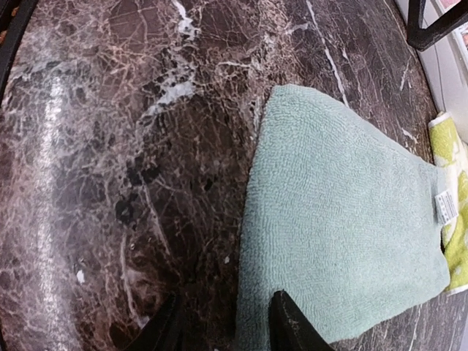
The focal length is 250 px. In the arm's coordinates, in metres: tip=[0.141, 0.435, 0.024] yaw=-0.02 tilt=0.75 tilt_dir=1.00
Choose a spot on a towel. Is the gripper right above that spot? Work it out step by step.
Towel: pixel (341, 228)
Where the gripper would land: (216, 295)
Offset right in the image: about 0.068 m
Offset up in the image: about 0.028 m
Image right, in the arm's axes = (cos(yaw), sin(yaw)) = (cos(-0.02), sin(-0.02)) = (1.000, -0.020)
Image up, in the arm's axes = (-sin(yaw), cos(yaw)) = (0.020, 1.000)
Move = offset right * image right + offset up * image up = 0.068 * (1.000, -0.020) + 0.028 * (0.020, 1.000) = (0.069, 0.027) m
Goal = tip + move = (0.141, 0.435) + (0.069, 0.027) = (0.210, 0.462) m
Distance to move = sqrt(0.069^2 + 0.027^2) = 0.074 m
Lined up (within 0.02 m)? 0.074 >= 0.02, so no
